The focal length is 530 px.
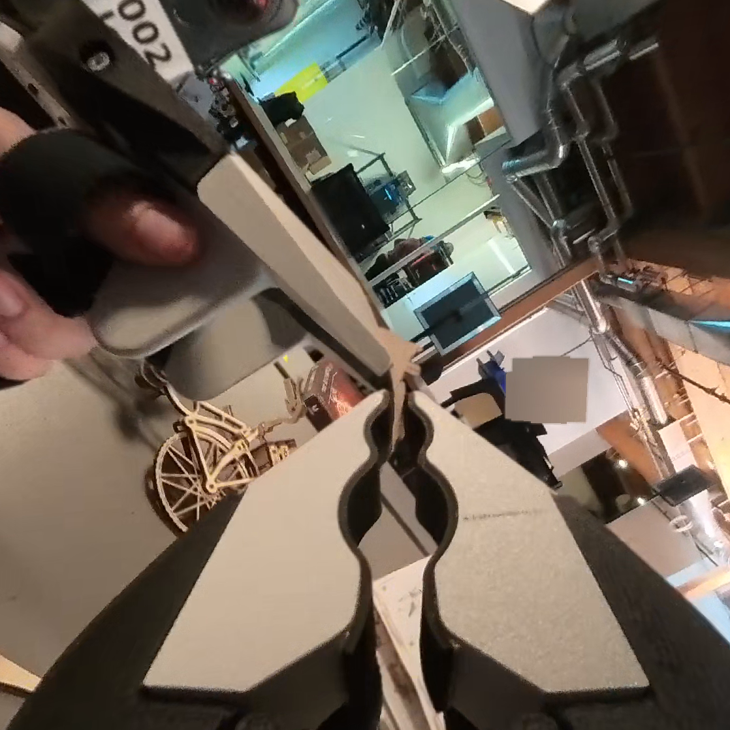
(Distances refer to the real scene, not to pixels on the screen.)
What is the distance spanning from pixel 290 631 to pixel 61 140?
13.6 centimetres

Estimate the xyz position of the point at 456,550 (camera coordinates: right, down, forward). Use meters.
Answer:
(0.015, 0.030, 0.080)

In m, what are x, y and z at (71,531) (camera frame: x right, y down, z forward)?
(-0.113, 0.067, 0.204)

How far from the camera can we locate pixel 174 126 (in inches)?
5.60

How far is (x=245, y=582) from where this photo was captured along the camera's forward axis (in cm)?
7.6

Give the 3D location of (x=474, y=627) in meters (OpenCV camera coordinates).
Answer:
(0.015, 0.036, 0.066)

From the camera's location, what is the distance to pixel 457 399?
9.604 ft

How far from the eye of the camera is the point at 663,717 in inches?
2.09

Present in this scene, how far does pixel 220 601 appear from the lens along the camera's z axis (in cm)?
7.3

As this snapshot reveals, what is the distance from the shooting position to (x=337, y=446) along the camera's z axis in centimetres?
10.8

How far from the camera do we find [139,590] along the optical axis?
76 mm

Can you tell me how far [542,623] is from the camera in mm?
66

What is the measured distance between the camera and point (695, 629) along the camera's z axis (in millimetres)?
63
